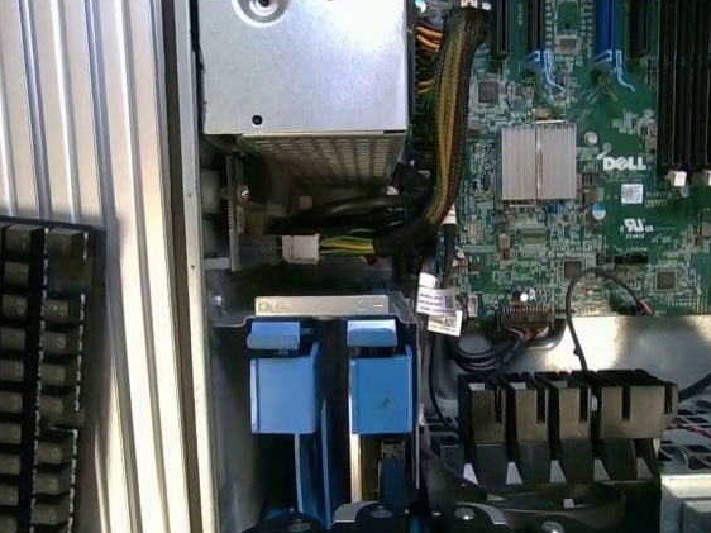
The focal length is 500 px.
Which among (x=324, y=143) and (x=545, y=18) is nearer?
(x=324, y=143)

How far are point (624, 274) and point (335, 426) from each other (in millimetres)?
200

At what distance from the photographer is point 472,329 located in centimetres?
30.5

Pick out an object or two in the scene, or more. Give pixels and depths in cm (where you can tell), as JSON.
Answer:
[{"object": "small dark wire connector", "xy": [391, 455]}, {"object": "motherboard", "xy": [576, 161], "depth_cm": 28.2}, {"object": "black ribbed shroud", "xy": [563, 408], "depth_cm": 22.5}, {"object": "disk", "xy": [383, 393], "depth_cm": 16.5}]

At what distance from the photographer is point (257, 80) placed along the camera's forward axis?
15.1cm

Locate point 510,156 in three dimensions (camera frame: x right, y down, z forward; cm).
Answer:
(8.9, -6.3, 28.3)

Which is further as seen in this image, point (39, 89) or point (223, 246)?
point (39, 89)

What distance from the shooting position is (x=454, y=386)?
304mm

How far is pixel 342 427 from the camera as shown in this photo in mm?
204

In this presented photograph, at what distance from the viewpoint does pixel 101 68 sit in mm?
316

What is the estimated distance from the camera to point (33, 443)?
0.982ft

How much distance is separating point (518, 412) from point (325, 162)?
5.59 inches

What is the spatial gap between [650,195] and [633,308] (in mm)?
69

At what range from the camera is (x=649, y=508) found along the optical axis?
0.220m

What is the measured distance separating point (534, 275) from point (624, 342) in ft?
0.255

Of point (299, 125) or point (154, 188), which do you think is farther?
point (154, 188)

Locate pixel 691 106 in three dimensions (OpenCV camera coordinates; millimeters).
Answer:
(197, -93, 285)

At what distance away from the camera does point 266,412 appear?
0.166 meters
